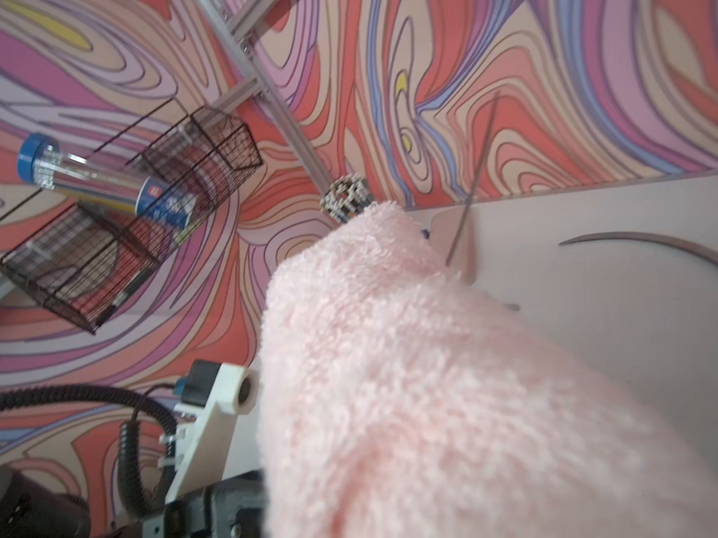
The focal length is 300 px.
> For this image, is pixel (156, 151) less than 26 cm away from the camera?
No.
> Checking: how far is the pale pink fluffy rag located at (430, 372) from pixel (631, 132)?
I'd say 55.4 cm.
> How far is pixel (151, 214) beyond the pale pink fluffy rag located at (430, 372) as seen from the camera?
Just about 39.8 cm.
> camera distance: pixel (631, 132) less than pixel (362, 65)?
Yes.
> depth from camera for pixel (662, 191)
Depth: 40.0 cm.
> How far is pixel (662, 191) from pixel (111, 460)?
They're about 94.6 cm apart.
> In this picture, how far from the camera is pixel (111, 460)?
Somewhere near 53.1 cm.
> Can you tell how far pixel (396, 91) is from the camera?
The depth is 55.9 cm.
